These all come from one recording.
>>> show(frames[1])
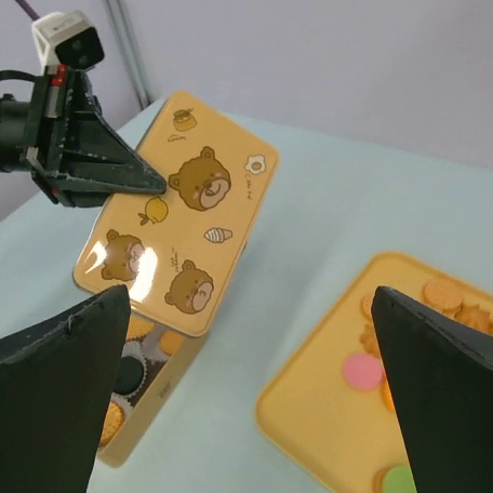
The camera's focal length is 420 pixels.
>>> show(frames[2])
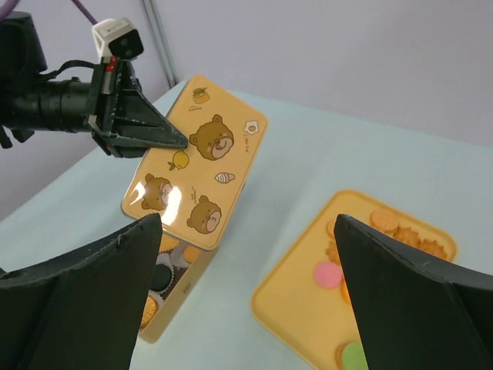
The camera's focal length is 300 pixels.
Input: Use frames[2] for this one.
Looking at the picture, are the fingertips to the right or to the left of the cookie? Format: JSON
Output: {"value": "left"}
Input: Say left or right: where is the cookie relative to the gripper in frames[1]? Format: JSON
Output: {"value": "right"}
